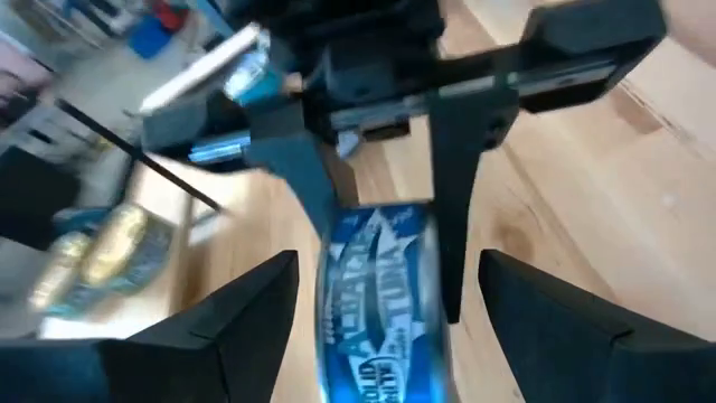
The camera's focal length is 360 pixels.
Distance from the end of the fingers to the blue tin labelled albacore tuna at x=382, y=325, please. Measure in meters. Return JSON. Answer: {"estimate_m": 0.017}
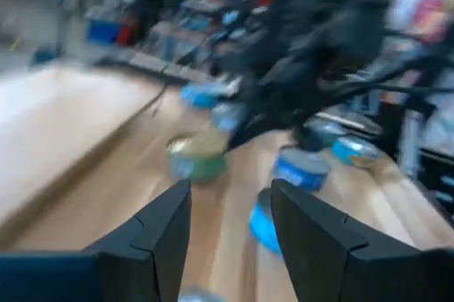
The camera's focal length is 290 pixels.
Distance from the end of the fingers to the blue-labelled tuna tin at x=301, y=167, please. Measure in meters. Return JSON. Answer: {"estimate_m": 0.354}
